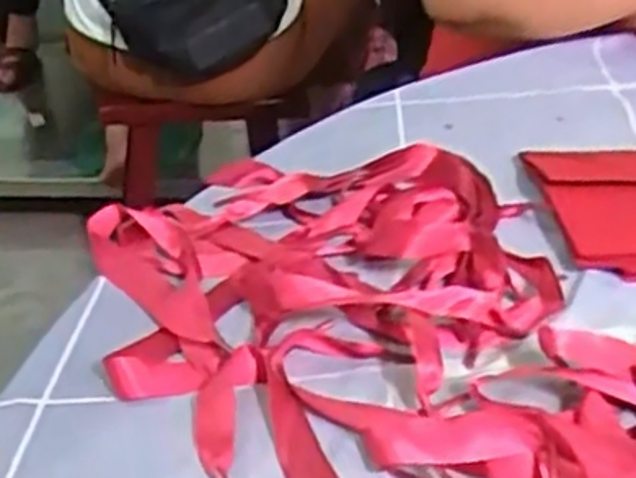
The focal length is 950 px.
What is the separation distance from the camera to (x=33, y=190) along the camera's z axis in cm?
205.1

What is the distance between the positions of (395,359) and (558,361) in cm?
7.5

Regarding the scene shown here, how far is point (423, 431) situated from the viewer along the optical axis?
40.7 cm

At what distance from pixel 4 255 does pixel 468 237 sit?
1775mm

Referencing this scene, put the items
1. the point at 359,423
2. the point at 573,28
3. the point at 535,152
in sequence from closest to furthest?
the point at 359,423 → the point at 535,152 → the point at 573,28

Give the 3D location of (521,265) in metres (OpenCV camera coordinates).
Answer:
(0.110, 0.016, 0.545)

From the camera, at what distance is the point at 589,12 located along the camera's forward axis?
835 millimetres

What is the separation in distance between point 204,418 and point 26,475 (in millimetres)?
83

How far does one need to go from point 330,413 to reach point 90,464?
0.112 m

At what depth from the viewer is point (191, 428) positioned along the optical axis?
421 millimetres

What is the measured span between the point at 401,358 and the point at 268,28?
1048 millimetres

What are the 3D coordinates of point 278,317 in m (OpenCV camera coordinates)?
(-0.021, 0.040, 0.487)

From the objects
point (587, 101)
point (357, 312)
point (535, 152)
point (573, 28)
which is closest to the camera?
point (357, 312)

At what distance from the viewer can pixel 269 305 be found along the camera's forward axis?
0.490 metres

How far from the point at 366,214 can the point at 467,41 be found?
33.4 cm

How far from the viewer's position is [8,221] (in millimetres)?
2218

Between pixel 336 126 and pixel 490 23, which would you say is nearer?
pixel 336 126

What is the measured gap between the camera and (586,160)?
0.642m

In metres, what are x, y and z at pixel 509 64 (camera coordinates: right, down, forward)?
(0.153, -0.141, 0.818)

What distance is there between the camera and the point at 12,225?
2209mm

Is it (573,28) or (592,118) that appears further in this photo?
(573,28)

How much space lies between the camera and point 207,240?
0.563 meters

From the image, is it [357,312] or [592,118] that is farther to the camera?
[592,118]
